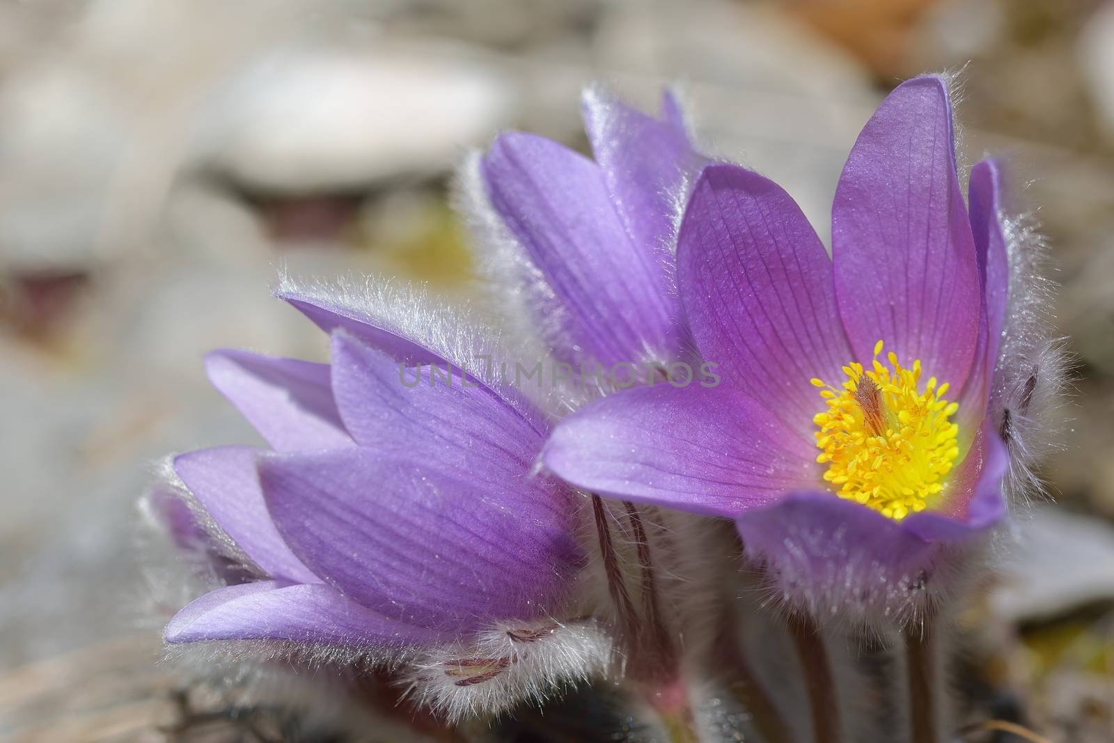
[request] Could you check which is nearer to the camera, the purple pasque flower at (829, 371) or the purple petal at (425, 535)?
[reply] The purple petal.
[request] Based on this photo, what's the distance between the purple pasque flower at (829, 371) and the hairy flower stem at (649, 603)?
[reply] 3.2 centimetres.
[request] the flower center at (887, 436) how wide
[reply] 1.5 centimetres.
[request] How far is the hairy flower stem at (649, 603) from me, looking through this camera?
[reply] 15.6 centimetres.
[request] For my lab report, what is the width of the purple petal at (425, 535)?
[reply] 1.4 centimetres.
